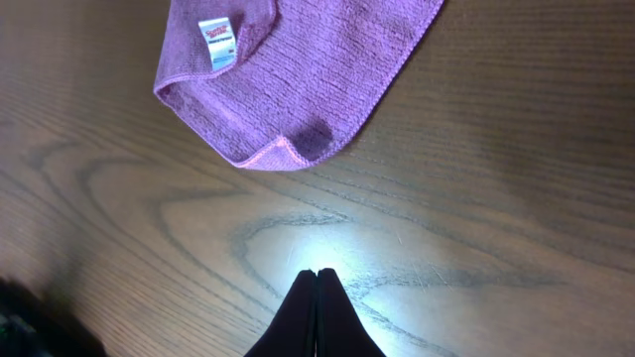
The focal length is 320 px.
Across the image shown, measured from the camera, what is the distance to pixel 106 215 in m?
0.313

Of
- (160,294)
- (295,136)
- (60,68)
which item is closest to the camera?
(295,136)

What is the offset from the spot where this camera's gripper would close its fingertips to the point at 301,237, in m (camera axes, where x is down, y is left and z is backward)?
(0.006, 0.009, -0.125)

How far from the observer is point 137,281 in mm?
295

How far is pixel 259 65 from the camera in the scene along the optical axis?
0.230m

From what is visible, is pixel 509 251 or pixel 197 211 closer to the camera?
pixel 509 251

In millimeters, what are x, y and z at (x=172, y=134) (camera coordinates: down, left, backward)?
(-36, 121, -272)

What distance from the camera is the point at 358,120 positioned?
0.197 m

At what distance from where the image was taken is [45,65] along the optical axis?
35.7cm

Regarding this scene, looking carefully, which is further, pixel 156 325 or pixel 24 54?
pixel 24 54

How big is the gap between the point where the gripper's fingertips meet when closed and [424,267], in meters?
0.112

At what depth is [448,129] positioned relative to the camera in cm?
17.8

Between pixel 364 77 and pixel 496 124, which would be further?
pixel 364 77

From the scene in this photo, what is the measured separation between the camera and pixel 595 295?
152mm

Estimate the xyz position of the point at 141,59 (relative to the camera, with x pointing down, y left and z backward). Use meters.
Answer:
(-0.105, 0.156, -0.287)

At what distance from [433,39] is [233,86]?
0.458 ft

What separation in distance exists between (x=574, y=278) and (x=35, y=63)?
525mm

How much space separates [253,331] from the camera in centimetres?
23.9

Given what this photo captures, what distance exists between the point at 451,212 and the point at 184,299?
224 mm

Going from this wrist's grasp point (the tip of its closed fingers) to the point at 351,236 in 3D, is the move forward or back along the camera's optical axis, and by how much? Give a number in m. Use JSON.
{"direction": "forward", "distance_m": 0.109}

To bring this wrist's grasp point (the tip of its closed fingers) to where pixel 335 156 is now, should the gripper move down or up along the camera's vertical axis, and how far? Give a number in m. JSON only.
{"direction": "up", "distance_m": 0.048}

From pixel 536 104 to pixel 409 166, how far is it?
2.73 inches

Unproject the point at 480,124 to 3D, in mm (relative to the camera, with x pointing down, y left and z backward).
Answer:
(-28, -89, -172)

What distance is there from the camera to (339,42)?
8.00 inches

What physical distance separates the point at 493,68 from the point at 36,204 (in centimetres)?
47.4

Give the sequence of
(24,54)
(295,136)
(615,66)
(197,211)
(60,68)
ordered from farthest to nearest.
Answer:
(24,54) → (60,68) → (197,211) → (295,136) → (615,66)

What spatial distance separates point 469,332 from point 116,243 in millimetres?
307
